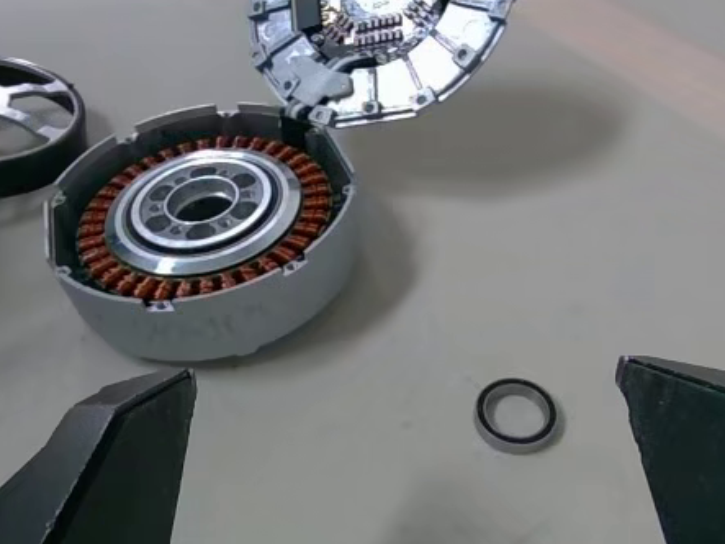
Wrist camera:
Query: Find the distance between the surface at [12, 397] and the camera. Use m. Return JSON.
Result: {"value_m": 0.182}
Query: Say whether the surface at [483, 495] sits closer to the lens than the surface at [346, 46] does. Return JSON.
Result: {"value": true}
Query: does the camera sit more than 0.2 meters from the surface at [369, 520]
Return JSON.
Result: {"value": false}
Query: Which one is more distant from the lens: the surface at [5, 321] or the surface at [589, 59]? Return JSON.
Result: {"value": "surface at [589, 59]"}
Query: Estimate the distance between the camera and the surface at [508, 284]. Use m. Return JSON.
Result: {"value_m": 0.205}
